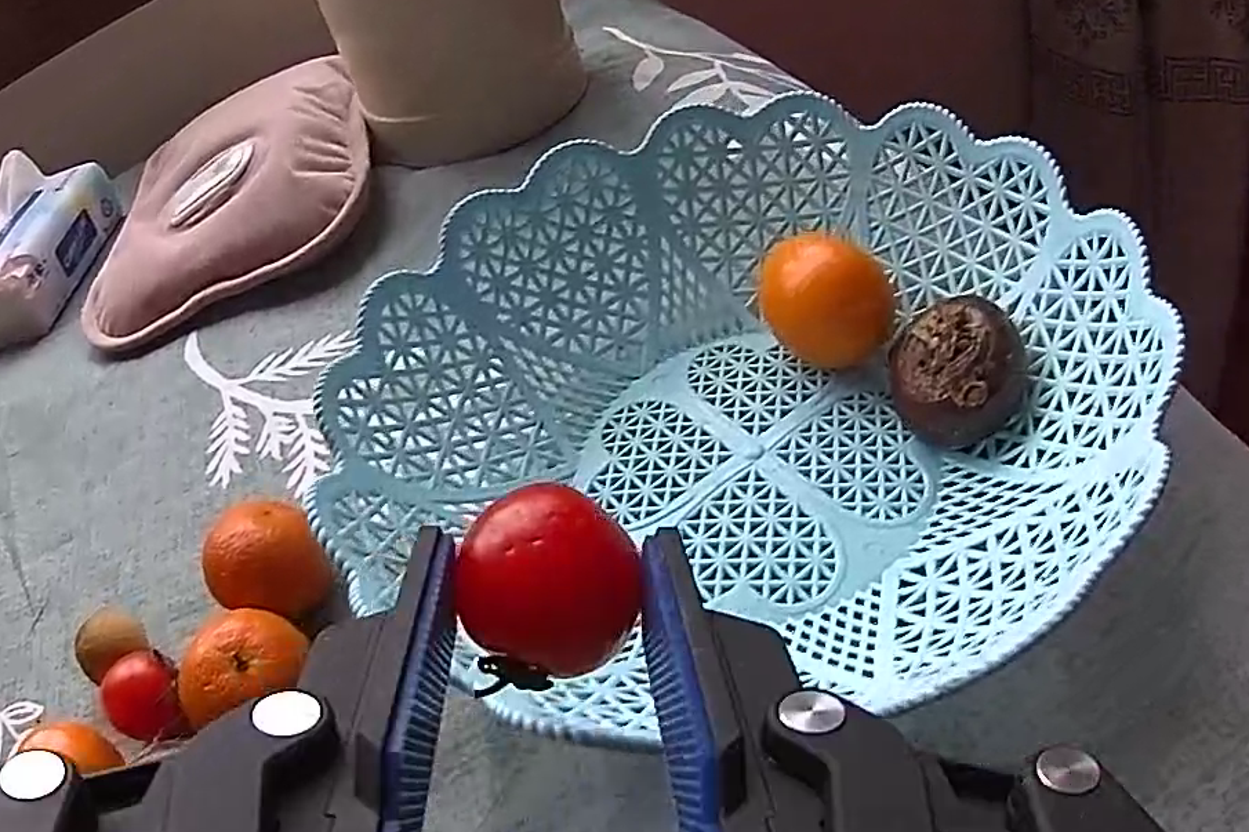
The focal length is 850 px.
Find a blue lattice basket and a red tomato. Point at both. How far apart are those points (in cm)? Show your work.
Blue lattice basket: pixel (1035, 627), depth ≈ 11.6 cm
Red tomato: pixel (548, 595), depth ≈ 11.1 cm
Gap across the image ≈ 8.1 cm
Depth gap = 11.6 − 11.1 = 0.5 cm
Total distance = √(gap across the image² + depth gap²) = √(8.1² + 0.5²) = 8.1 cm
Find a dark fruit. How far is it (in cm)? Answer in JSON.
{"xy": [955, 367], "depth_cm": 19.8}
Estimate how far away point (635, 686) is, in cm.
16.0
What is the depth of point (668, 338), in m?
0.278
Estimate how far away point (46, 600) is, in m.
0.277
